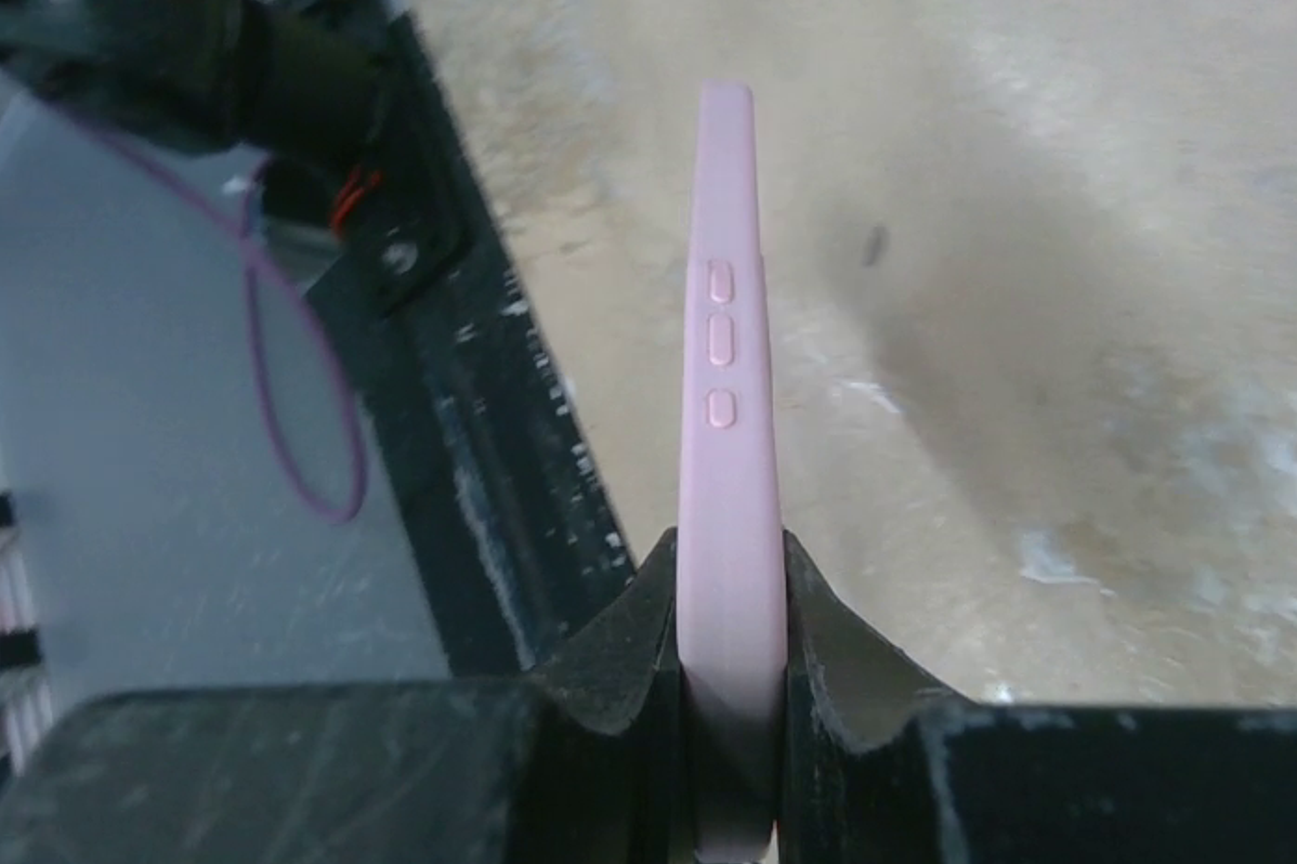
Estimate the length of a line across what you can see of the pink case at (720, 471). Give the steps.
Physical size ≈ 1.1 cm
Edges: (681, 471), (775, 471)
Size in the image = 775 - 681 = 94 px
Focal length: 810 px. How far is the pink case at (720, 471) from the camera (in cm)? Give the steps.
Depth = focal length × physical size / size in the image = 810 × 1.1 / 94 = 9.5 cm
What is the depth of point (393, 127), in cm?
37.6
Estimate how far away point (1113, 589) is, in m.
0.229
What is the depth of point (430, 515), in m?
0.367
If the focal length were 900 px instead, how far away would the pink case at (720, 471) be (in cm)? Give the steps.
Depth = focal length × physical size / size in the image = 900 × 1.1 / 94 = 10.5 cm
